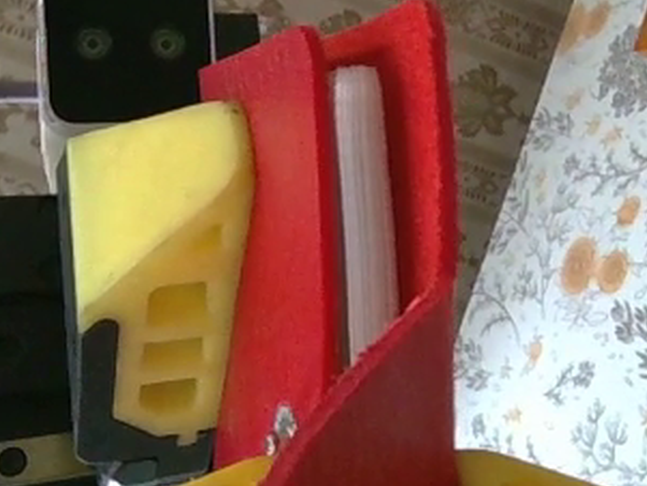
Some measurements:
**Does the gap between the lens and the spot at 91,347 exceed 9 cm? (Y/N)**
Y

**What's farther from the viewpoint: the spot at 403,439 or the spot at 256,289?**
The spot at 256,289

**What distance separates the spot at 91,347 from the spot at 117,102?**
9.0 cm

